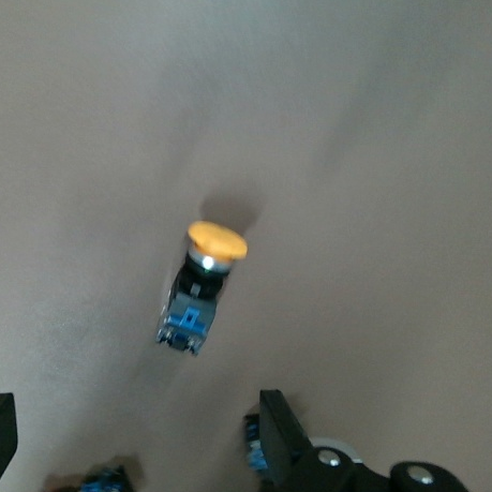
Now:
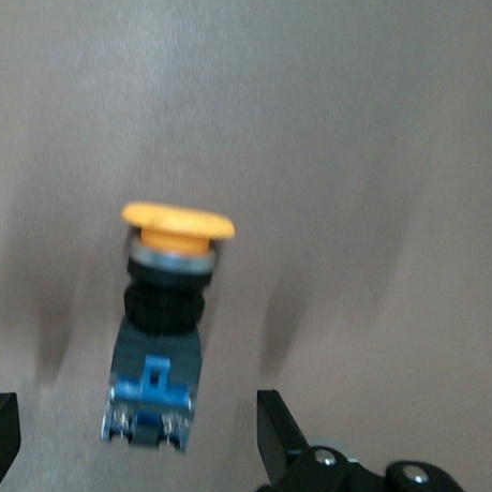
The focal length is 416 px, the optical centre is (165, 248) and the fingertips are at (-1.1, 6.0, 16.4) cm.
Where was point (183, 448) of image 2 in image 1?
[196, 354]
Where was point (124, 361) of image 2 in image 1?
[175, 307]
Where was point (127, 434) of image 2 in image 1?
[168, 341]
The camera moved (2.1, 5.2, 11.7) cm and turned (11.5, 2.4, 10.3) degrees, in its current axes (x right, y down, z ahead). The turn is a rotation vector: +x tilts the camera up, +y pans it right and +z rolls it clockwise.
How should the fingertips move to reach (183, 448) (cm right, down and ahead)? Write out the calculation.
Same point in image 1: (196, 354)
Lens distortion: small
Corrected for the turn = (196, 354) rotated by (-11.5, -2.4, -10.3) degrees = (208, 442)
Shift in x = 208 - 183 = 25 px
Pixels from centre = 208 - 165 = 43 px
Depth = (focal length * move right - pixels from centre * move ahead) / shift = (416 * 2.1 - 43 * 11.7) / 25 = (873.6 - 503.1) / 25 = 370.5 / 25 = 14.8 cm
Right of the camera = (x - centre x) * depth / focal length = (183 - 165) * 14.8 / 416 = 0.6 cm
Down from the camera = (y - centre y) * depth / focal length = (448 - 248) * 14.8 / 416 = 7.1 cm
Offset = (right, down, depth) - fingertips = (0.6, 7.1, 14.8) - (-1.1, 6.0, 16.4) = (1.7, 1.1, -1.6) cm
Between the fingers? maybe
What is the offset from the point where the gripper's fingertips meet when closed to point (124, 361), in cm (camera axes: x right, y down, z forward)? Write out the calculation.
Same point in image 1: (175, 307)
Lens distortion: small
Corrected for the turn = (175, 307) rotated by (-11.5, -2.4, -10.3) degrees = (176, 394)
Shift in x = 176 - 124 = 52 px
Pixels from centre = 176 - 165 = 11 px
Depth = (focal length * move right - pixels from centre * move ahead) / shift = (416 * 2.1 - 11 * 11.7) / 52 = (873.6 - 128.7) / 52 = 744.9 / 52 = 14.3 cm
Right of the camera = (x - centre x) * depth / focal length = (124 - 165) * 14.3 / 416 = -1.4 cm
Down from the camera = (y - centre y) * depth / focal length = (361 - 248) * 14.3 / 416 = 3.9 cm
Offset = (right, down, depth) - fingertips = (-1.4, 3.9, 14.3) - (-1.1, 6.0, 16.4) = (-0.3, -2.1, -2.1) cm
Between the fingers? no
